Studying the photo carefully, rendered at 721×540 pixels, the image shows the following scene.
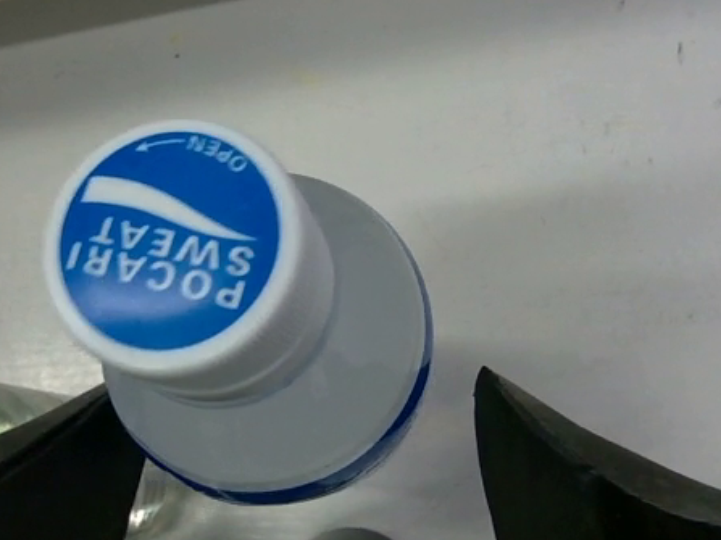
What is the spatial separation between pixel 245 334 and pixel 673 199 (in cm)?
25.3

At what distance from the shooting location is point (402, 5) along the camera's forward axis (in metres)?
0.313

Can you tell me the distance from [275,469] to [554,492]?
4.3 centimetres

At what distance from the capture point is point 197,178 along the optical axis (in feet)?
0.262

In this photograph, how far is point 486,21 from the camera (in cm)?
30.7

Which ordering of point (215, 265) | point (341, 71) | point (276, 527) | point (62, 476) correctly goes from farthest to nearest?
point (341, 71)
point (276, 527)
point (62, 476)
point (215, 265)

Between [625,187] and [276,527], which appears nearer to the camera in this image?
[276,527]

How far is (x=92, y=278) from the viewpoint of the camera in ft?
0.250

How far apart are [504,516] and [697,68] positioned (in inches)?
10.00

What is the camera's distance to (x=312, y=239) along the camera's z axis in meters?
0.085

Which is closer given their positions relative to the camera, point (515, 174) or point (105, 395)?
point (105, 395)

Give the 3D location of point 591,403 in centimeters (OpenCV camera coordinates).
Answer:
(9.3, 5.4, 25.6)

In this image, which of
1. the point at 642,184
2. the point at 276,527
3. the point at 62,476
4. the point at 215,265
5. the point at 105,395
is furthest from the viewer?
the point at 642,184

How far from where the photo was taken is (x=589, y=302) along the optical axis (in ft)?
0.876

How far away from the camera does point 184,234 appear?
0.078 m

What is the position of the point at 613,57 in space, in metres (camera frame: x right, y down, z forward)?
(0.115, -0.097, 0.298)

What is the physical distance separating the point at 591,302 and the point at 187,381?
0.223m

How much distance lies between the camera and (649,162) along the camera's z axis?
28.3 cm

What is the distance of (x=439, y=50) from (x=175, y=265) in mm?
257

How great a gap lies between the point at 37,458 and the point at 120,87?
25.9 centimetres

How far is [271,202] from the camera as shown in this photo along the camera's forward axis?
3.12 inches

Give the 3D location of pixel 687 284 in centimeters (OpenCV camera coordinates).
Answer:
(13.5, 0.6, 26.7)

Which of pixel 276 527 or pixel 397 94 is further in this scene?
pixel 397 94
